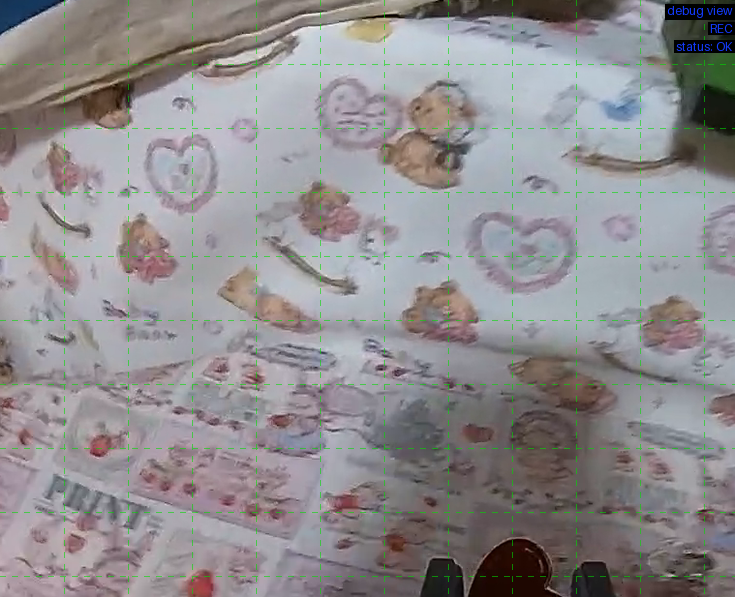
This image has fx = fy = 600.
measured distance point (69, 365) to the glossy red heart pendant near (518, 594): 0.301 metres
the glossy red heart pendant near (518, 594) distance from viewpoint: 0.110 metres
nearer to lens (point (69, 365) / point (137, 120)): point (137, 120)
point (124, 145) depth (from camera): 0.224 metres
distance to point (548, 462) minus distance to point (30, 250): -0.073 metres
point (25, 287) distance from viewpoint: 0.308 metres
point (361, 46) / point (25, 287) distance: 0.242 metres
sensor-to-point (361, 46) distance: 0.181 metres
